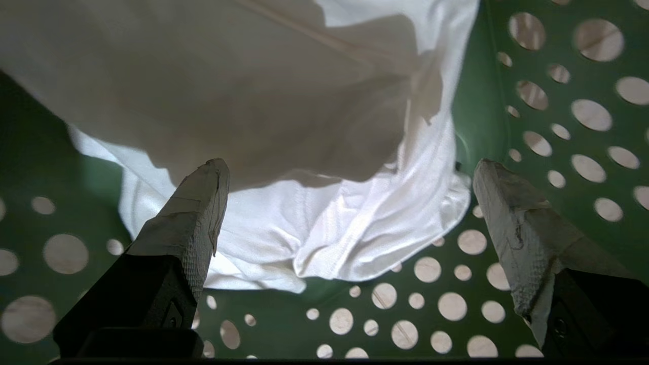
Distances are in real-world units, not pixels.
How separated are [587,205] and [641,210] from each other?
0.087ft

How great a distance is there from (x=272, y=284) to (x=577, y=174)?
20.1cm

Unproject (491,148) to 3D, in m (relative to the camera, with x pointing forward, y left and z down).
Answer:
(0.231, -0.119, -0.025)

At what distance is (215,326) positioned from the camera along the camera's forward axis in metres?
0.212

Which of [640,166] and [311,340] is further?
[311,340]

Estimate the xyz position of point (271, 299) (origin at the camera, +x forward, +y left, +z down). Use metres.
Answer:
(0.243, 0.040, 0.086)

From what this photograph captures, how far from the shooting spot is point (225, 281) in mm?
212

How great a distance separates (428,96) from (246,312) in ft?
0.615

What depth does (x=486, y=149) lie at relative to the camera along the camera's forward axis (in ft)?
0.765

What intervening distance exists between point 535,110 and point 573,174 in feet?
0.142

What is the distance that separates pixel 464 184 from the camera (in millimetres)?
239

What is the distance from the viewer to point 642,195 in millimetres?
154

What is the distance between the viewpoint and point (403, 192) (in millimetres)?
212

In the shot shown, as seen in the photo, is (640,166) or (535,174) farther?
(535,174)

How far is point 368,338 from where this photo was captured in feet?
0.755

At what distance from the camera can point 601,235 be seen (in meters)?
0.183
